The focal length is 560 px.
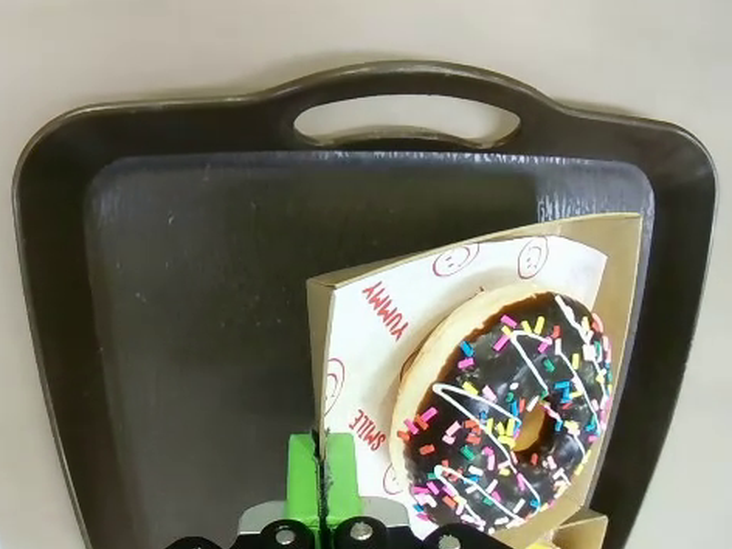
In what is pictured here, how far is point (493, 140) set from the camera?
0.714 ft

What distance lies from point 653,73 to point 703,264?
0.293ft

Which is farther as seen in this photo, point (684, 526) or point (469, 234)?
point (684, 526)

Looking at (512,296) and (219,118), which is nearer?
(512,296)

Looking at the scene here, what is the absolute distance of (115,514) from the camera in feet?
0.758

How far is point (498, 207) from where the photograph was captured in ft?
0.752

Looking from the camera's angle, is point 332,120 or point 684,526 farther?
point 684,526

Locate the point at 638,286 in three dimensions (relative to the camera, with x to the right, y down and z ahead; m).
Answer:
(0.133, 0.005, 0.253)

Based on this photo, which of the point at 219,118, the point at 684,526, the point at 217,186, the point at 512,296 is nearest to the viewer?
the point at 512,296

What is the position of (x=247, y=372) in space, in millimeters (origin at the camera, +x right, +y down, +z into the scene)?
(-49, 41, 229)

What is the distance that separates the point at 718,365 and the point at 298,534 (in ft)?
0.943

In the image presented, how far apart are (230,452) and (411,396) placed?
0.392ft

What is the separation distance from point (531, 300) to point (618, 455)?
16.9 cm

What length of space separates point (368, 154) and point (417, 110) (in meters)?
0.026

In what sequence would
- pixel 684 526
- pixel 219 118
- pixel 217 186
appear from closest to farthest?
pixel 219 118, pixel 217 186, pixel 684 526

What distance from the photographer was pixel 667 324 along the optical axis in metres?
0.246

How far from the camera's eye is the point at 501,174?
0.225 meters

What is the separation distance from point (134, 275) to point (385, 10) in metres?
0.143

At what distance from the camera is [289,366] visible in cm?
23.2

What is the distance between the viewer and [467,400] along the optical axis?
0.519 feet

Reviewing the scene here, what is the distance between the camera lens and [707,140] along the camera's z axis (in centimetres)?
24.1

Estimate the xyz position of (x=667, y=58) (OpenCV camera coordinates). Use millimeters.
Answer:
(143, -102, 225)

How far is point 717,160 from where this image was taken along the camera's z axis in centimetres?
24.5
